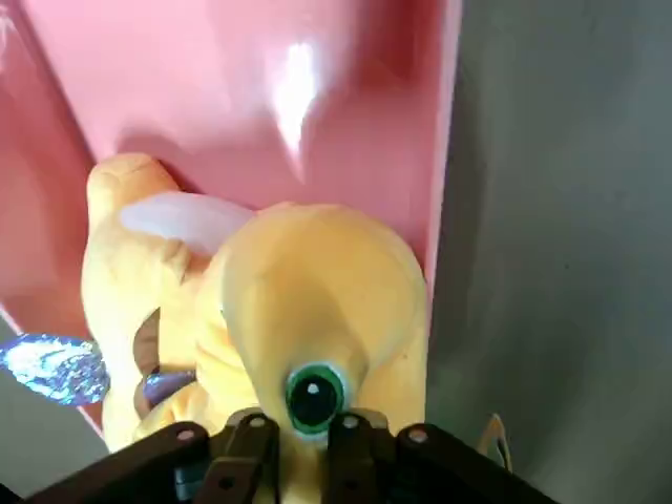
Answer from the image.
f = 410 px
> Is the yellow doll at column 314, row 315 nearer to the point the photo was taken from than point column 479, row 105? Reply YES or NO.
YES
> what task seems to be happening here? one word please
grasping
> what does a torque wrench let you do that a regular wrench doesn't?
it lets you tighten a bolt to a specific, measured torque.
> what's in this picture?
a yellow plush toy with a green eye lies partly in a pink container on a grey surface, with a black gripper at the bottom edge.
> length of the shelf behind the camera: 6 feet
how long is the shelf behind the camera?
6 feet
